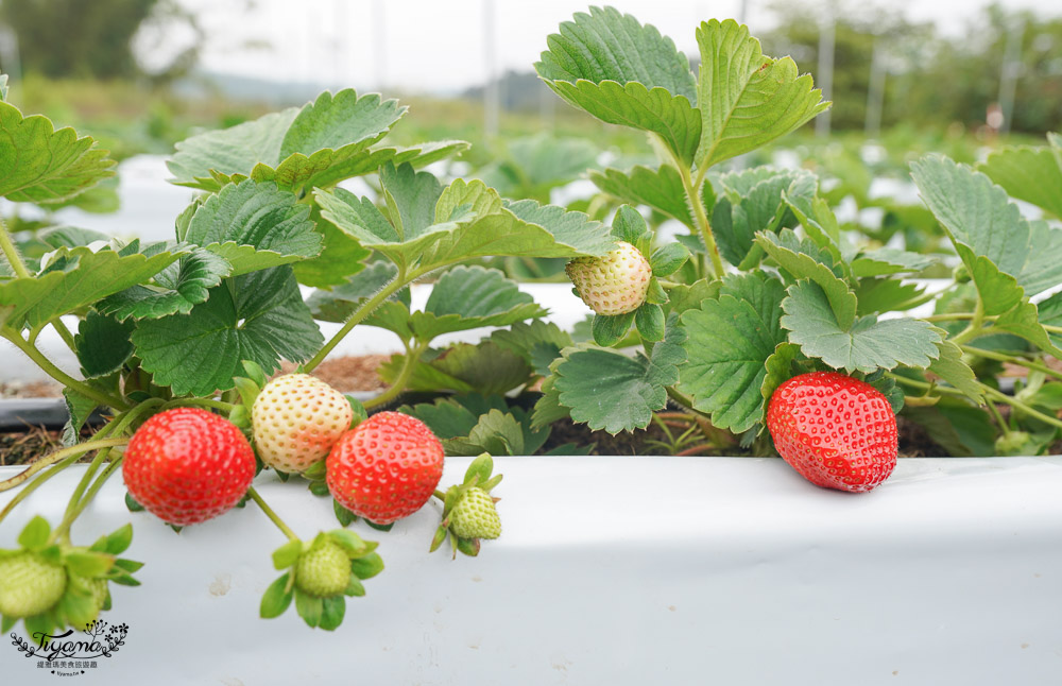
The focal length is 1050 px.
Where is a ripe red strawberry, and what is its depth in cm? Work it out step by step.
Location: (188, 465)
Edge pixels: (122, 467), (254, 463)
Size in the image = √((254 − 122)² + (467 − 463)²) = 132 px
Actual size ≈ 3.1 cm
Depth = focal length × actual size ÷ size in the image = 1050 × 3.1 ÷ 132 = 24.7 cm
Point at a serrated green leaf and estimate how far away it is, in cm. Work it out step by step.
Location: (228, 335)
Edge pixels: (143, 364), (307, 309)
Size in the image = √((307 − 143)² + (364 − 309)²) = 173 px
Actual size ≈ 5.2 cm
Depth = focal length × actual size ÷ size in the image = 1050 × 5.2 ÷ 173 = 31.6 cm
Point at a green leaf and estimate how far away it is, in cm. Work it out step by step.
Location: (460, 223)
Edge pixels: (322, 210), (611, 240)
Size in the image = √((611 − 322)² + (240 − 210)²) = 291 px
Actual size ≈ 7.9 cm
Depth = focal length × actual size ÷ size in the image = 1050 × 7.9 ÷ 291 = 28.5 cm
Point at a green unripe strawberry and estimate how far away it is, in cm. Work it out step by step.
Location: (612, 279)
Edge pixels: (572, 283), (652, 275)
Size in the image = √((652 − 572)² + (283 − 275)²) = 80 px
Actual size ≈ 2.3 cm
Depth = focal length × actual size ÷ size in the image = 1050 × 2.3 ÷ 80 = 30.2 cm
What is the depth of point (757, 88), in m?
0.31
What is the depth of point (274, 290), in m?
0.33
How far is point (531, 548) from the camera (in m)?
0.27
